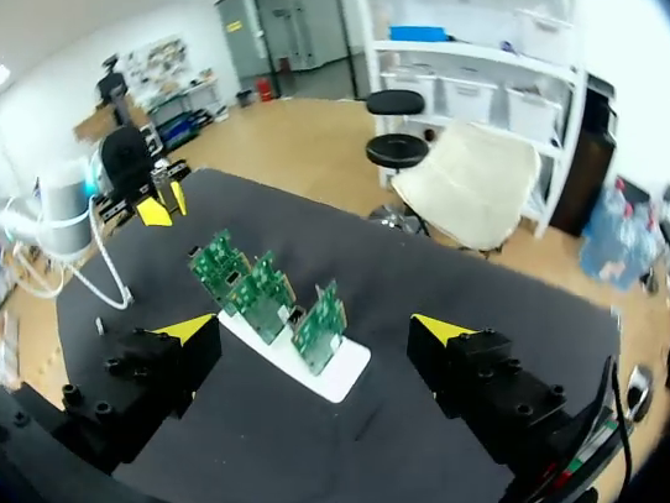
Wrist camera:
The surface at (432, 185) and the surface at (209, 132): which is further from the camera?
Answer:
surface at (209, 132)
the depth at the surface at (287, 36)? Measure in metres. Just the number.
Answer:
2.82
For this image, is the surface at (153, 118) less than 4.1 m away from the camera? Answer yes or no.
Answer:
Yes.
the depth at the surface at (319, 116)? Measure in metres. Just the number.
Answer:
2.84
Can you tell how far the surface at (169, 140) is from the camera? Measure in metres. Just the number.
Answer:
2.81
